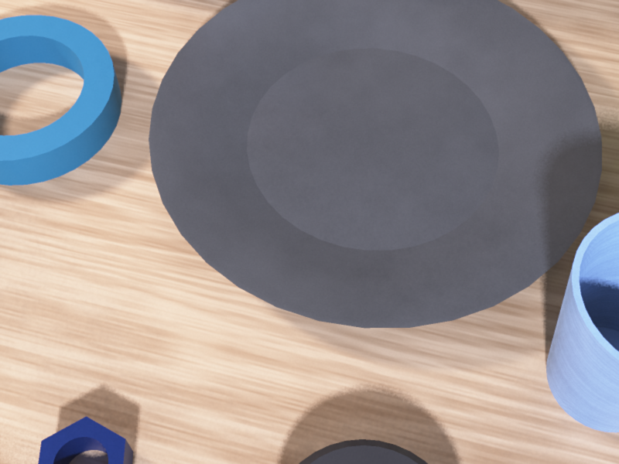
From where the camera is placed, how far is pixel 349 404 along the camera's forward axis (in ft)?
1.364

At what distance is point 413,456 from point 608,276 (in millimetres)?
126

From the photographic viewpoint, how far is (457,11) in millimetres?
532

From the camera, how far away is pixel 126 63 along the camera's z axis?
0.531 m

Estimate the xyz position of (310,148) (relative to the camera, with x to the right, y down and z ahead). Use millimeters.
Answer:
(1, -49, 492)

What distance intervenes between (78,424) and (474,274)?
8.24 inches

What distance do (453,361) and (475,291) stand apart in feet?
0.122

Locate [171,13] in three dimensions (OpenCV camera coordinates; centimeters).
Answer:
(-9.1, -14.4, 55.3)

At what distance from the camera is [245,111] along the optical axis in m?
0.504

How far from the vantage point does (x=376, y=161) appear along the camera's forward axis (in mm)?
487

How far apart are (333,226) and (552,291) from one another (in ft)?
0.403

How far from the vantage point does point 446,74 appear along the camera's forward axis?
521 millimetres

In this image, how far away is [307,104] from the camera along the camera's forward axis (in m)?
0.509

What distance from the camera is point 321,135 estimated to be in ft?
1.629

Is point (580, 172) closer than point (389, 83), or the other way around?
point (580, 172)

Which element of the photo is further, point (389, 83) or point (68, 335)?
point (389, 83)

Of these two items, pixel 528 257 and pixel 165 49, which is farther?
pixel 165 49
